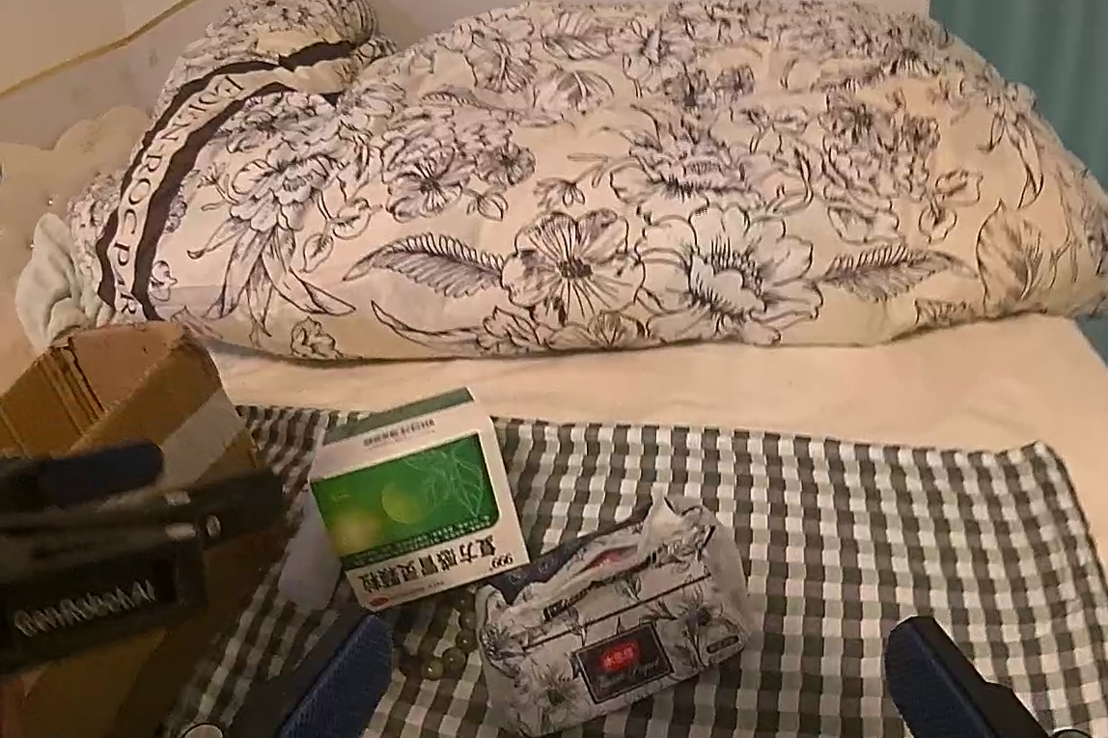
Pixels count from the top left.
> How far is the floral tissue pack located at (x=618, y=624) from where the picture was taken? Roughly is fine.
26 cm.
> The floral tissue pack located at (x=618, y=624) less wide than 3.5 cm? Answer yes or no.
No.
